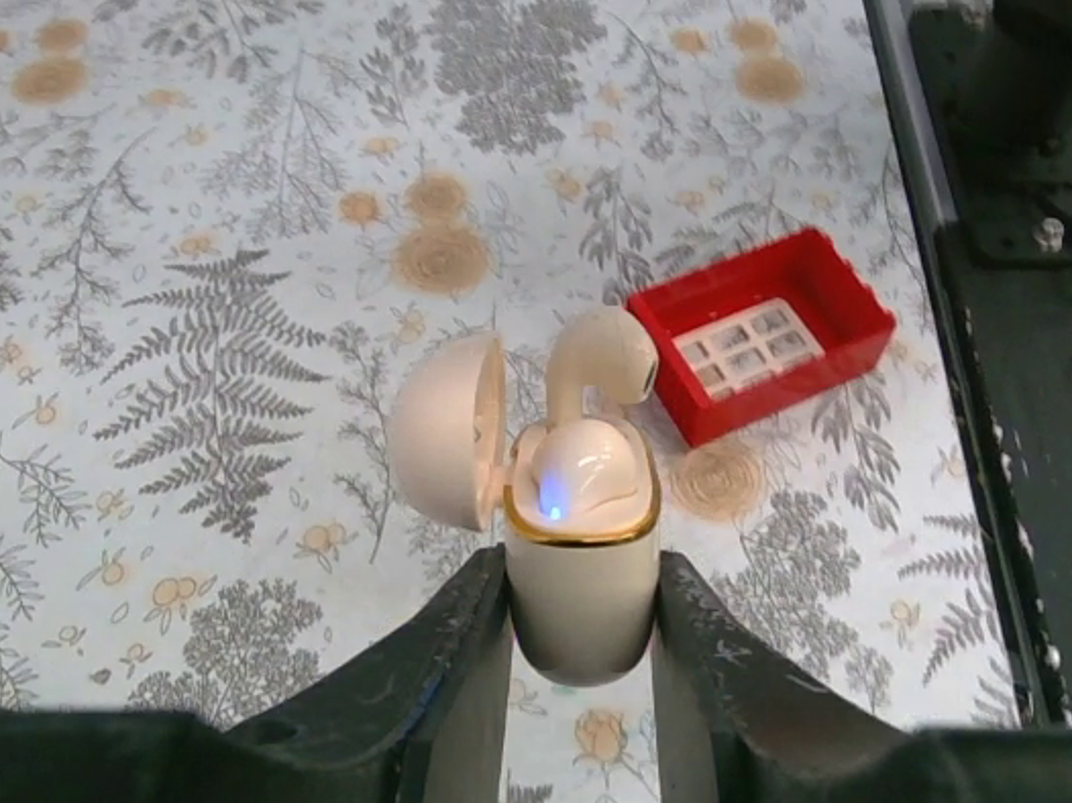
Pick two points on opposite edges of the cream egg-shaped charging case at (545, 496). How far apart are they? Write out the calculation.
True span ≈ 5.0 cm
Edge pixels: (436, 353), (649, 632)
Apparent span = √((649 − 436)² + (632 − 353)²) = 351 px
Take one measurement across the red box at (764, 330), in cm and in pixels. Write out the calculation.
True span ≈ 7.1 cm
Edge pixels: (732, 256), (795, 402)
Apparent span = √((795 − 732)² + (402 − 256)²) = 159 px
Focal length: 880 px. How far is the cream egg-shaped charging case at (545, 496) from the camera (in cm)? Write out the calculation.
Distance from the camera = focal length × true span / apparent span = 880 × 5.0 / 351 = 12.5 cm
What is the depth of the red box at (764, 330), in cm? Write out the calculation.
Distance from the camera = focal length × true span / apparent span = 880 × 7.1 / 159 = 39.3 cm
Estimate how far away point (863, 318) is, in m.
0.384
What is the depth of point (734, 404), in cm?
35.8
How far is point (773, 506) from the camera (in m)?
0.361
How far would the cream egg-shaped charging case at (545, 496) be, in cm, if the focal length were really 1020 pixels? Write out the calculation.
Distance from the camera = focal length × true span / apparent span = 1020 × 5.0 / 351 = 14.5 cm
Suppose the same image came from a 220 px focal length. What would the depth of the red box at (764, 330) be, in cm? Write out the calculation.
Distance from the camera = focal length × true span / apparent span = 220 × 7.1 / 159 = 9.8 cm
